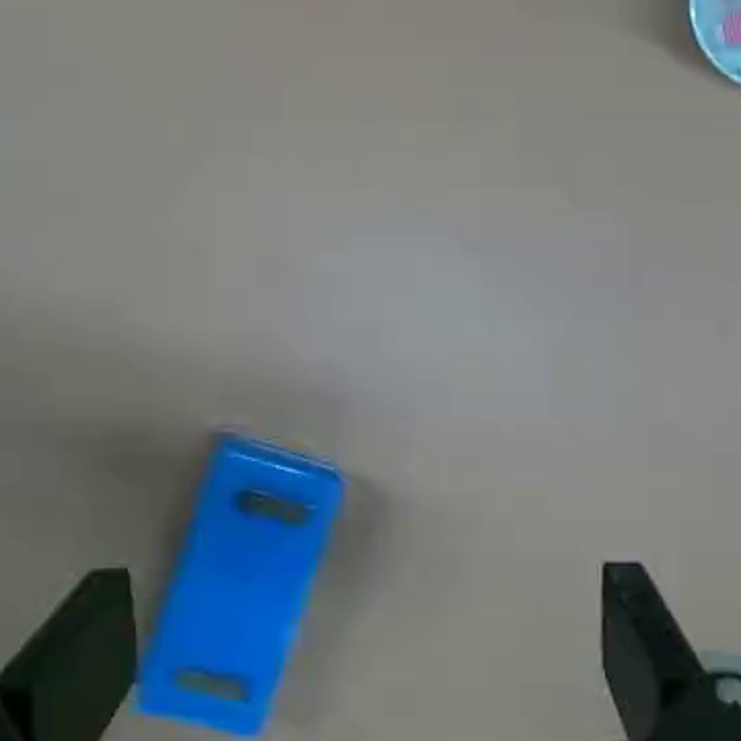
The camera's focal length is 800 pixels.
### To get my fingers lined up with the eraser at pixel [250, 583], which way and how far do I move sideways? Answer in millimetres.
59 to the left

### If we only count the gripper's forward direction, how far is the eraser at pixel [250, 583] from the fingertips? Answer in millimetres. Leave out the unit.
150

